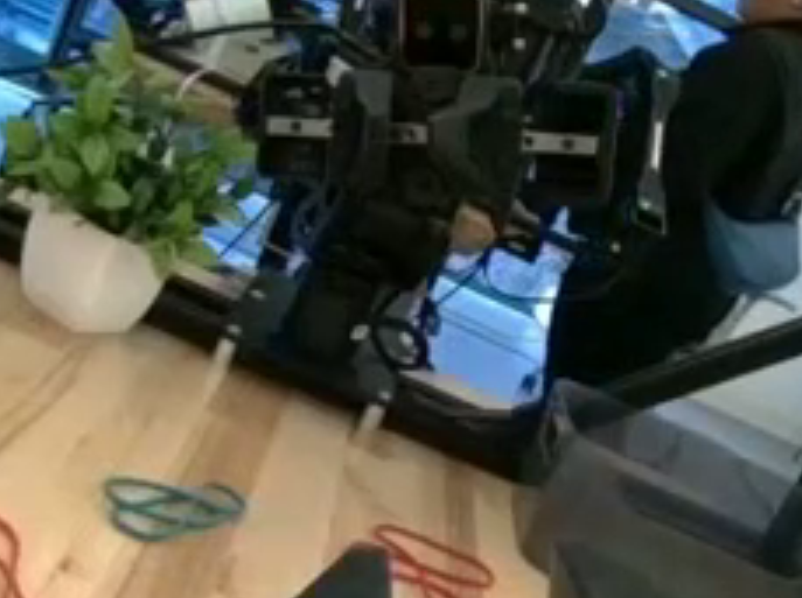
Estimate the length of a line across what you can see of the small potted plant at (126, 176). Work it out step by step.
Actual size ≈ 14.3 cm
Edges: (21, 274), (190, 117)
Size in pixels = √((190 - 21)² + (274 - 117)²) = 231 px
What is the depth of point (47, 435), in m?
0.552
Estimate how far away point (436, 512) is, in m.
0.675
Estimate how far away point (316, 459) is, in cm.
66.9
